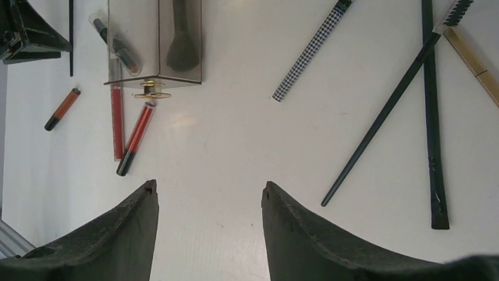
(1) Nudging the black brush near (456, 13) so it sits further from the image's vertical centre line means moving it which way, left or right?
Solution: Right
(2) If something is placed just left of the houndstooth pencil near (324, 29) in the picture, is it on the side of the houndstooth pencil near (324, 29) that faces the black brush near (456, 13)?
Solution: No
